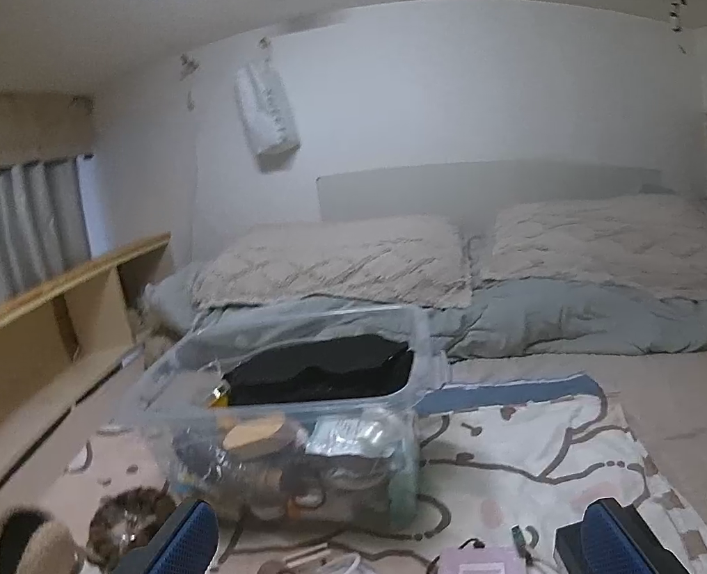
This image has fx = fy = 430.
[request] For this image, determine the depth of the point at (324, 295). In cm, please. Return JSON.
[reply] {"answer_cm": 97.9}
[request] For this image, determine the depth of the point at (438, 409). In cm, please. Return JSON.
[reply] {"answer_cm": 66.6}
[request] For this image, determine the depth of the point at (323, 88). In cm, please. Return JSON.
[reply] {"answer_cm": 128.7}
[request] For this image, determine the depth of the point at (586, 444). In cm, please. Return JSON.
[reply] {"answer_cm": 50.7}
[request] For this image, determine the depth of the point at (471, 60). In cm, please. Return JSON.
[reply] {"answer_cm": 120.5}
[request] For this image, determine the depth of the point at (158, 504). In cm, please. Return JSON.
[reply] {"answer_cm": 50.9}
